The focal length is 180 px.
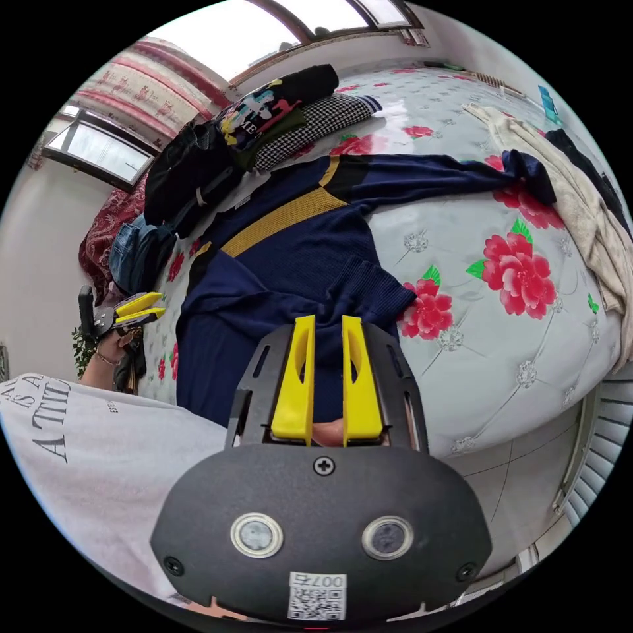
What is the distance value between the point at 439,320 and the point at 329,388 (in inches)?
6.01

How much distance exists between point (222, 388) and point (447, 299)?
36.8cm

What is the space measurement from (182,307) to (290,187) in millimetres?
395

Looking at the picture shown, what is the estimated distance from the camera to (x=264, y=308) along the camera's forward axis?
283mm

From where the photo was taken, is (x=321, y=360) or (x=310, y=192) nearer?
(x=321, y=360)

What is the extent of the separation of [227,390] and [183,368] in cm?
18.9

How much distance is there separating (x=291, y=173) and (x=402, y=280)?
0.365 metres

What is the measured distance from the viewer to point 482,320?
0.156m

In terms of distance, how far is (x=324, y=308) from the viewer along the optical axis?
0.755ft

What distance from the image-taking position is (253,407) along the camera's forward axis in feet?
0.220

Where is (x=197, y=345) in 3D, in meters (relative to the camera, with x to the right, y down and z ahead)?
(-0.262, 0.050, 0.355)

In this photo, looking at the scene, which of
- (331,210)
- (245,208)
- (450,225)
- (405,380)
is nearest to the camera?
(405,380)

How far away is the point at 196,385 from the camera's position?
0.332 m

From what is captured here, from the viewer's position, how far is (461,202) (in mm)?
182

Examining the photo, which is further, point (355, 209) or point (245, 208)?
point (245, 208)

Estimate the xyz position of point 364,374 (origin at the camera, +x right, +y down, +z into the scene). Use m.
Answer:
(0.022, 0.023, 0.079)

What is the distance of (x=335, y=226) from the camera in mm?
254

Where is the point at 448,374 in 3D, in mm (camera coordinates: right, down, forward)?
(140, 56, 163)

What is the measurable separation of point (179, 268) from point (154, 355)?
327 mm

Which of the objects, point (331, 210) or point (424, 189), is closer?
point (424, 189)

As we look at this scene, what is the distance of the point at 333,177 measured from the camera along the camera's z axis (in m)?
0.286

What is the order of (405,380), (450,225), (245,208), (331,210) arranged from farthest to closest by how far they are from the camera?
(245,208) → (331,210) → (450,225) → (405,380)

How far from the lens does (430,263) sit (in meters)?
0.194
